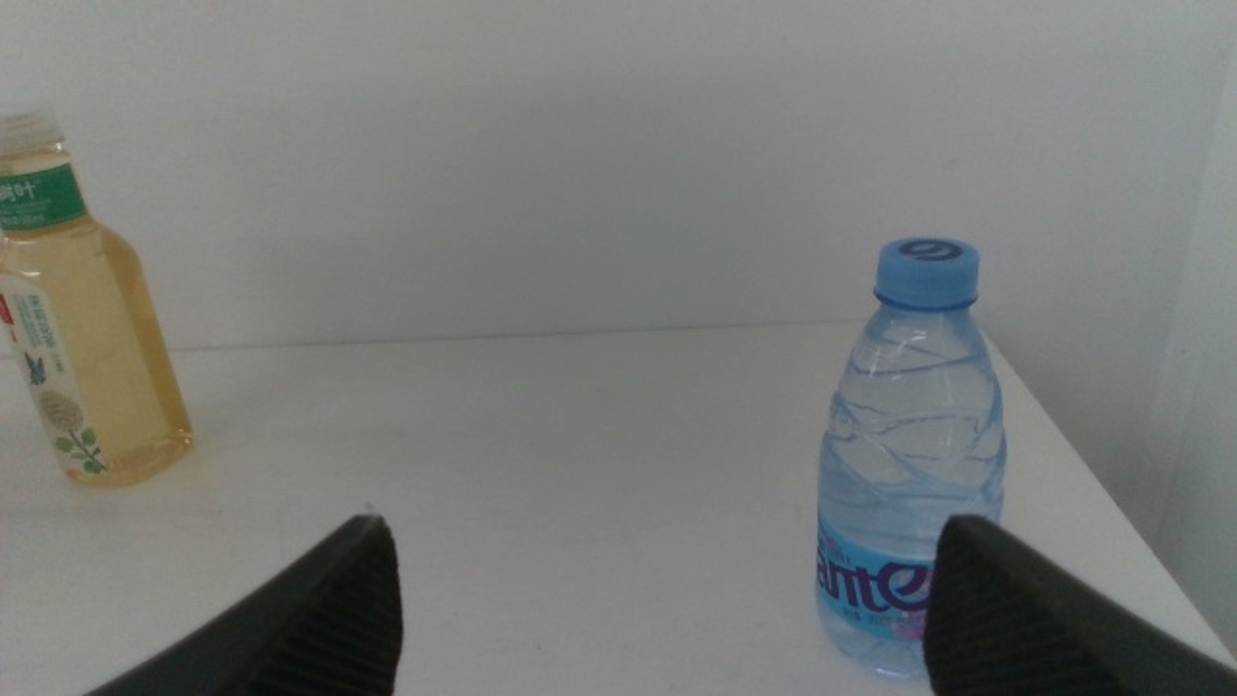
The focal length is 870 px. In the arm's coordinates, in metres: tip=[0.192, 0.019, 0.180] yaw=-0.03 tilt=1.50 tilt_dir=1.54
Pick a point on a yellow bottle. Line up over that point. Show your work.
Yellow bottle: pixel (70, 331)
Where the gripper would land: below the picture
Offset right in the picture ≈ -0.297 m
Offset up in the picture ≈ 0.323 m
Picture right, in the arm's axes = (cos(yaw), sin(yaw)) = (cos(-0.03), sin(-0.03)) = (1.000, -0.030)
Picture up, in the arm's axes = (-sin(yaw), cos(yaw)) = (0.030, 1.000)
Move = offset right × picture right + offset up × picture up = -0.297 × (1.000, -0.030) + 0.323 × (0.030, 1.000) = (-0.287, 0.332) m
New position = tip + move = (0.192, 0.019) + (-0.287, 0.332) = (-0.095, 0.351) m
Length of the move = √((-0.287)² + 0.332²) = 0.439 m
Lined up before moving (within 0.02 m)? 0.439 ≥ 0.02, so no
